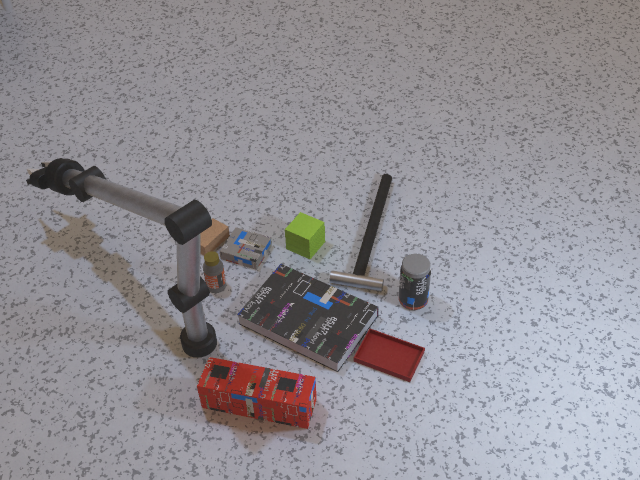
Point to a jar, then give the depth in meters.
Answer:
[414,281], 1.661 meters

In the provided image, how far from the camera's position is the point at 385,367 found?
5.352 feet

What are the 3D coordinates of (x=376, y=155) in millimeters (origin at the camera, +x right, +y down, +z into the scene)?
(137, -206, 2068)

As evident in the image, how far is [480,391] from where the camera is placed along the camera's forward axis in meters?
1.591

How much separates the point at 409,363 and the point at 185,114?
0.953 meters

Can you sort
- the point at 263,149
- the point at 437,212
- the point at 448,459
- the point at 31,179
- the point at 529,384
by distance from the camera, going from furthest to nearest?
the point at 263,149 → the point at 437,212 → the point at 31,179 → the point at 529,384 → the point at 448,459

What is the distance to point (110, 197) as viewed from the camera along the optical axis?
5.195 feet

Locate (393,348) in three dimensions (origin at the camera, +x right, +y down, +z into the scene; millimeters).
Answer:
(144, 212, 1662)

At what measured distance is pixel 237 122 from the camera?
2.173m

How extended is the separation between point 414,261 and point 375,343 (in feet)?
0.586

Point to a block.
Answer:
(305, 235)

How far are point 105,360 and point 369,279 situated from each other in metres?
0.552

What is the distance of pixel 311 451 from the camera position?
59.61 inches

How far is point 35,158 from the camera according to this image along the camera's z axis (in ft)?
6.877

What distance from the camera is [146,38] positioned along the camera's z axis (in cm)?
245.5

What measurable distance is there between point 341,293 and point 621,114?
3.076 ft

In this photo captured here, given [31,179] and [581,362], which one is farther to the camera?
[31,179]

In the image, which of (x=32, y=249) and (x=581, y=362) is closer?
(x=581, y=362)

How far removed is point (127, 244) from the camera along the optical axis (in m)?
1.883
